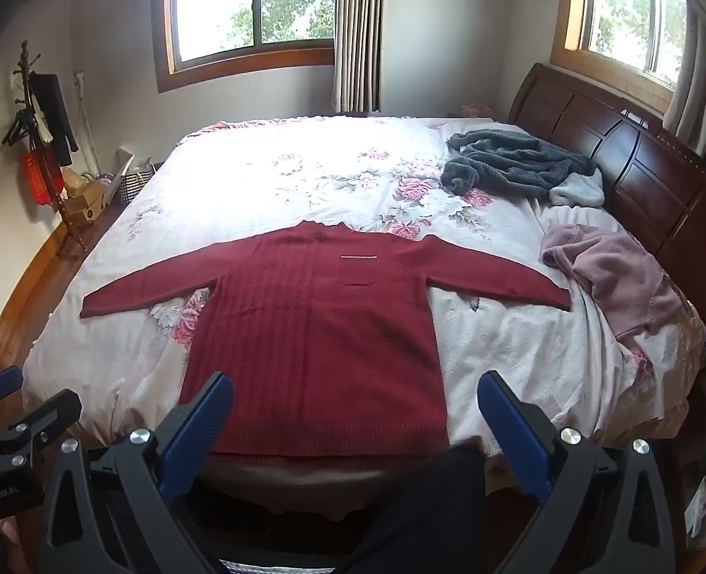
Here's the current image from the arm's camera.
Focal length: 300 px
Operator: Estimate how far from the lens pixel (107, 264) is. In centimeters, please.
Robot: Around 65.3 centimeters.
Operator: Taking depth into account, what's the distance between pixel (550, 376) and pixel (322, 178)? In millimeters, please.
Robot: Straight line: 920 millimeters.
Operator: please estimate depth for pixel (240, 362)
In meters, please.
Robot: It's about 0.482 meters away.
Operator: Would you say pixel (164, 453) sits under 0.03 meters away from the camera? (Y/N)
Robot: N
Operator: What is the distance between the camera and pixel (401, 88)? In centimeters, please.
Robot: Pixel (401, 88) sits about 169.5 centimeters away.
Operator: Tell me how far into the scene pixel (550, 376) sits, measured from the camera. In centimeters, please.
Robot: Depth: 46.2 centimeters.
